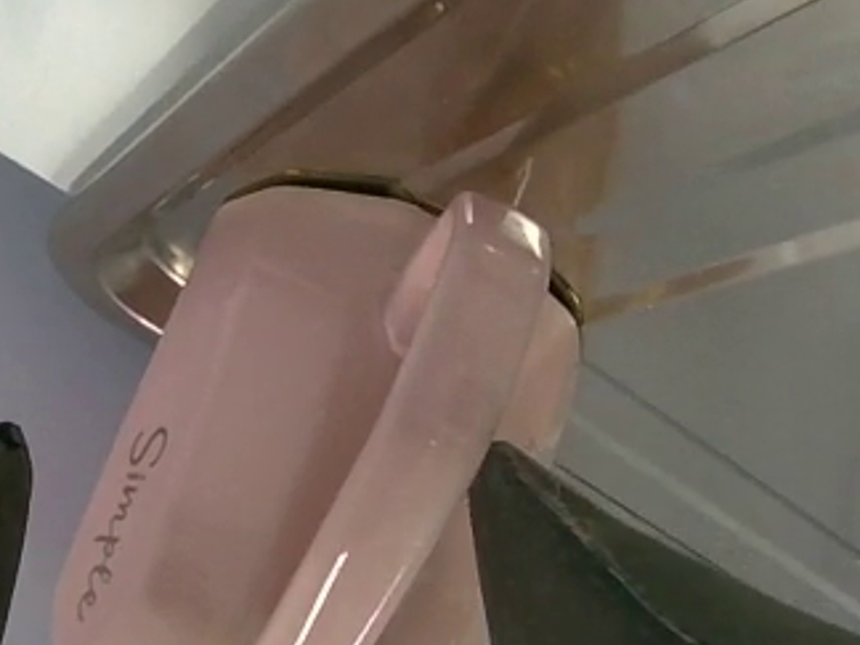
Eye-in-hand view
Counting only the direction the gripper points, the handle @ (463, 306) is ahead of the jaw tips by 1.1 cm.
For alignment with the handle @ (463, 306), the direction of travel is right.
